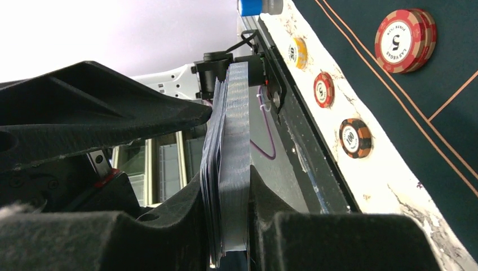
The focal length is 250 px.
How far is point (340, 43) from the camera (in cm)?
24.1
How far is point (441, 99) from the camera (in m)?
0.149
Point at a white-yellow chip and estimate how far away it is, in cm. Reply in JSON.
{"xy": [297, 49], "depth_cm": 31.8}
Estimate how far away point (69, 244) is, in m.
0.031
